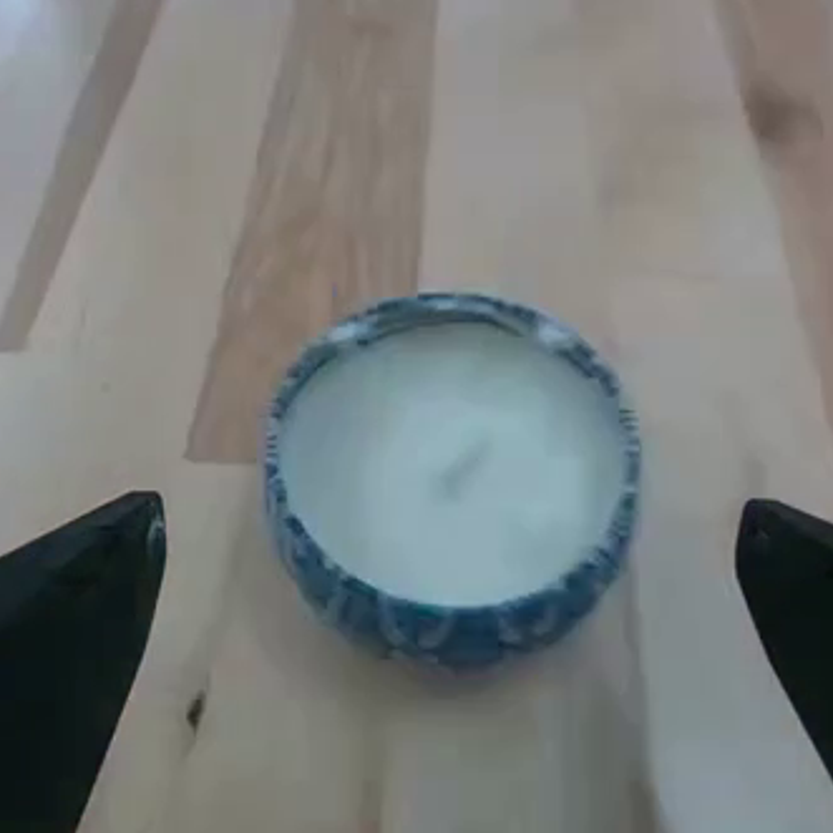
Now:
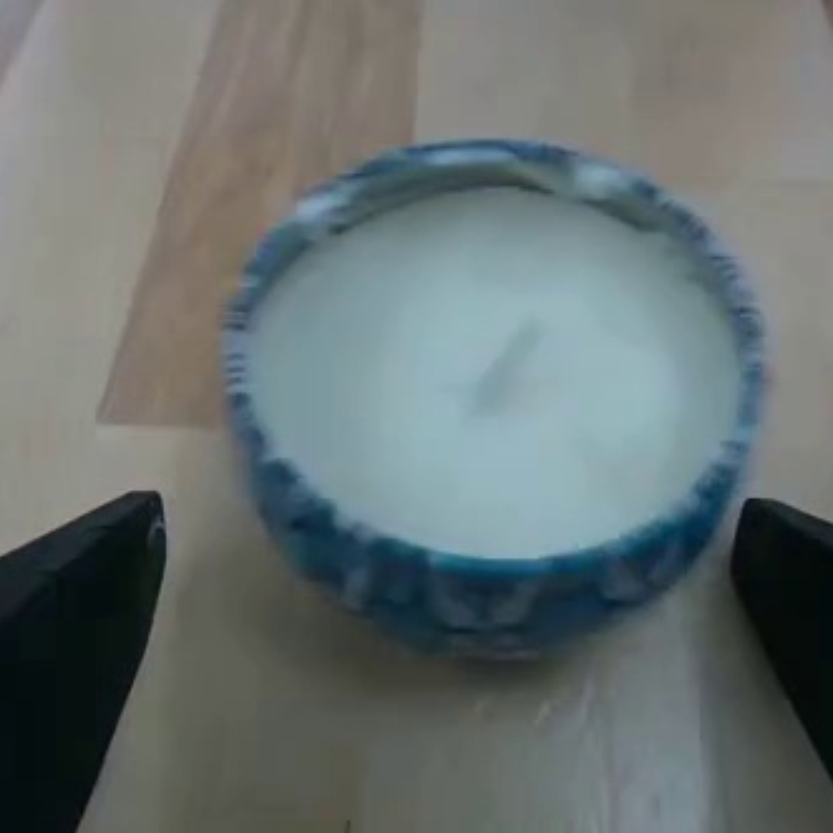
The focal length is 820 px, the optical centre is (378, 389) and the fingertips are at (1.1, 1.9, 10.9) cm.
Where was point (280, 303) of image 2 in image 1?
[311, 398]
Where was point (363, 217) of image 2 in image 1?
[380, 335]
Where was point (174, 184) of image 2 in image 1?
[236, 271]
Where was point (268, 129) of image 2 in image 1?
[307, 228]
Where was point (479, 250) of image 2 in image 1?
[459, 369]
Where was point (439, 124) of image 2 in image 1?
[443, 233]
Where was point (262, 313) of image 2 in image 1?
[297, 404]
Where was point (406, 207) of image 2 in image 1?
[412, 330]
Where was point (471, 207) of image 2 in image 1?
[458, 335]
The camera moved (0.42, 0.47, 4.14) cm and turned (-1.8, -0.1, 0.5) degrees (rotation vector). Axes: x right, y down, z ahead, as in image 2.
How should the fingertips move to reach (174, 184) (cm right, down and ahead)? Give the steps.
In image 1: (236, 271)
Lens distortion: small
Without the rotation = (236, 271) rotated by (1.8, 0.1, -0.5) degrees = (236, 246)
Shift in x = 236 - 174 = 62 px
Pixels from centre = 236 - 378 = -142 px
Depth = (focal length * move right - pixels from centre * move ahead) / shift = (820 * 0.42 - (-142) * 4.14) / 62 = (344.4 - (-587.88)) / 62 = 932.28 / 62 = 15.0 cm
Right of the camera = (x - centre x) * depth / focal length = (174 - 378) * 15.0 / 820 = -3.7 cm
Down from the camera = (y - centre y) * depth / focal length = (184 - 389) * 15.0 / 820 = -3.8 cm
Offset = (right, down, depth) - fingertips = (-3.7, -3.8, 15.0) - (1.1, 1.9, 10.9) = (-4.8, -5.7, 4.1) cm
Between the fingers? no
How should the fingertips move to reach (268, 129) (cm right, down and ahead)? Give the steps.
In image 1: (307, 228)
Lens distortion: small
Without the rotation = (307, 228) rotated by (1.8, 0.1, -0.5) degrees = (306, 202)
Shift in y = 202 - 129 = 73 px
Pixels from centre = 202 - 389 = -187 px
Depth = (focal length * move down - pixels from centre * move ahead) / shift = (820 * 0.47 - (-187) * 4.14) / 73 = (385.4 - (-774.18)) / 73 = 1159.58 / 73 = 15.9 cm
Right of the camera = (x - centre x) * depth / focal length = (268 - 378) * 15.9 / 820 = -2.1 cm
Down from the camera = (y - centre y) * depth / focal length = (129 - 389) * 15.9 / 820 = -5.0 cm
Offset = (right, down, depth) - fingertips = (-2.1, -5.0, 15.9) - (1.1, 1.9, 10.9) = (-3.2, -6.9, 5.0) cm
Between the fingers? no
